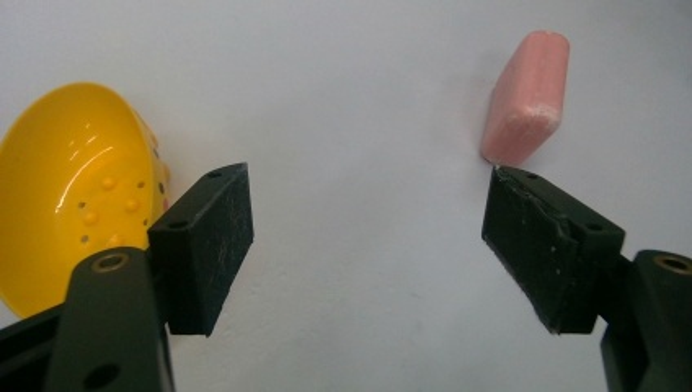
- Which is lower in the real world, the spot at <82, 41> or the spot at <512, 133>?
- The spot at <82, 41>
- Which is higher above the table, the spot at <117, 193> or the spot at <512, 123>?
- The spot at <512, 123>
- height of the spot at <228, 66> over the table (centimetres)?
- 0.0cm
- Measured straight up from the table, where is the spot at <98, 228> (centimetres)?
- 2.2cm
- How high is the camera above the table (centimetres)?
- 20.7cm
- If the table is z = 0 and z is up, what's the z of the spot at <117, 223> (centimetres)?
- 2.2cm
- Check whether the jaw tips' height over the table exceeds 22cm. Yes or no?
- No
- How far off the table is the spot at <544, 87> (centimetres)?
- 5.4cm
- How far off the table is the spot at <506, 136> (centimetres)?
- 3.2cm
